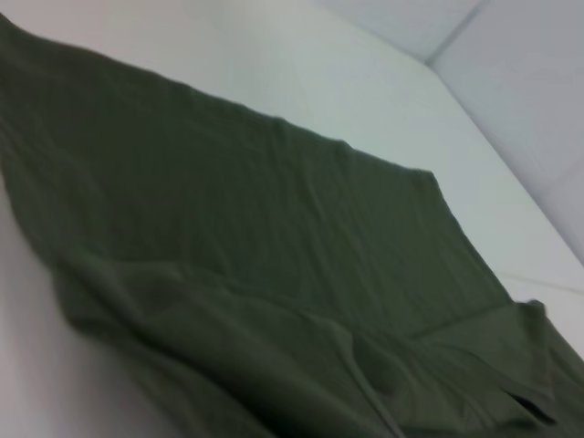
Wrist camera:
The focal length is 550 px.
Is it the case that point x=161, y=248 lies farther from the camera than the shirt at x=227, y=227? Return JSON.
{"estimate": false}
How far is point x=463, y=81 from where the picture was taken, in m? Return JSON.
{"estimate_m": 1.086}
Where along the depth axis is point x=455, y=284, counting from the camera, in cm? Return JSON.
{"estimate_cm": 53.5}
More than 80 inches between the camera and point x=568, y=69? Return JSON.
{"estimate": false}
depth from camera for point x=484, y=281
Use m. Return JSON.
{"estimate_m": 0.569}
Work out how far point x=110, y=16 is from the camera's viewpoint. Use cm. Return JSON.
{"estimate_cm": 48.8}
